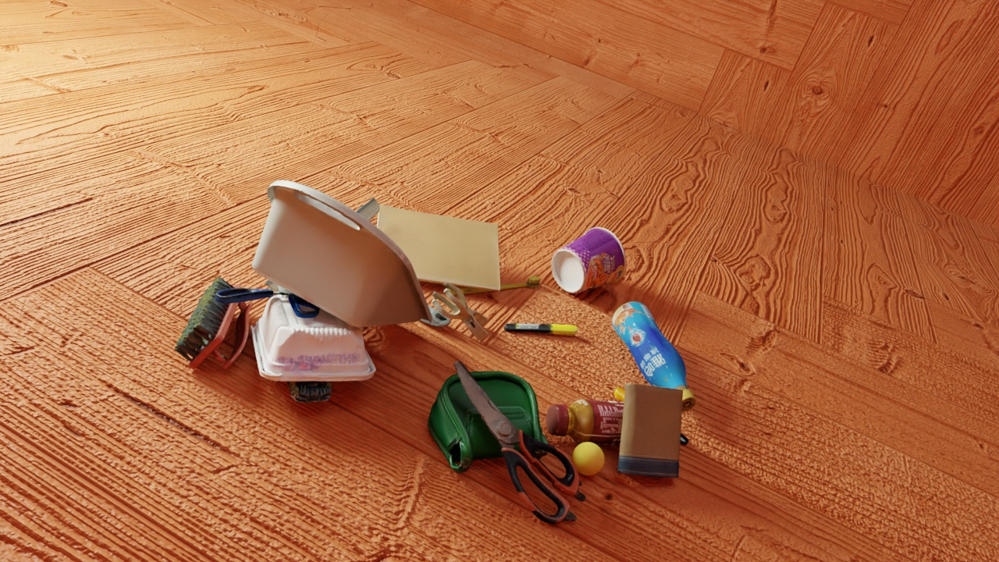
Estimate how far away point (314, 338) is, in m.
0.875
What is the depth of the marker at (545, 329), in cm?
113.8
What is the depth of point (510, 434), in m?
0.829
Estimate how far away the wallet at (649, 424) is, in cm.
91.7
